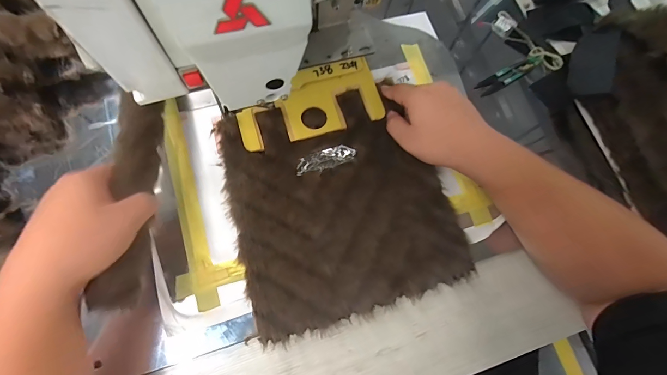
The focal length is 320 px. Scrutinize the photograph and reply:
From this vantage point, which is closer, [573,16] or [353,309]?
[353,309]

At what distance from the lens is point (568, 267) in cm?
36.4

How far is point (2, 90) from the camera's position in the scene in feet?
1.150

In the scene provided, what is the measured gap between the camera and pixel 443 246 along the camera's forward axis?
37.0cm

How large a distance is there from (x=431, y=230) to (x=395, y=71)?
0.221 meters

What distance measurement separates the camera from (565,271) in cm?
37.0

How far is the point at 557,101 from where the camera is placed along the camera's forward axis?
0.500m

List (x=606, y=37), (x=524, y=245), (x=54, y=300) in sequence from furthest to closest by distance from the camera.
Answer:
(x=606, y=37) → (x=524, y=245) → (x=54, y=300)

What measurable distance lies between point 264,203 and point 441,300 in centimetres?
23.8

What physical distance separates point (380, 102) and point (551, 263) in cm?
27.7

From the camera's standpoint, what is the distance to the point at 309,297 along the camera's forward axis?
1.116 feet

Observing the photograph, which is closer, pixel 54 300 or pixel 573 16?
pixel 54 300

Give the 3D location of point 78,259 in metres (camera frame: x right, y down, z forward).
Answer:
(-0.198, 0.056, 0.251)

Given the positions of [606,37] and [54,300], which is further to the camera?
[606,37]

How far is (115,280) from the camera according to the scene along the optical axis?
0.281 meters

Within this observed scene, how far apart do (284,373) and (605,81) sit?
0.536 meters

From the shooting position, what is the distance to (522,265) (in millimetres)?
395

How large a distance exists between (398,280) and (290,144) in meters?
0.203

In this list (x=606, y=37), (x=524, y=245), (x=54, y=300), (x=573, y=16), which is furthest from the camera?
(x=573, y=16)

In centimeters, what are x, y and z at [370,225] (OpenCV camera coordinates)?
(4.2, 4.3, 37.2)

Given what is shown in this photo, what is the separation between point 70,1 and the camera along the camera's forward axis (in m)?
0.180

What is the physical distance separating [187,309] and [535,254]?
1.291 ft

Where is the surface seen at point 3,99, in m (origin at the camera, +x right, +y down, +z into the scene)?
(-0.352, -0.094, 0.345)
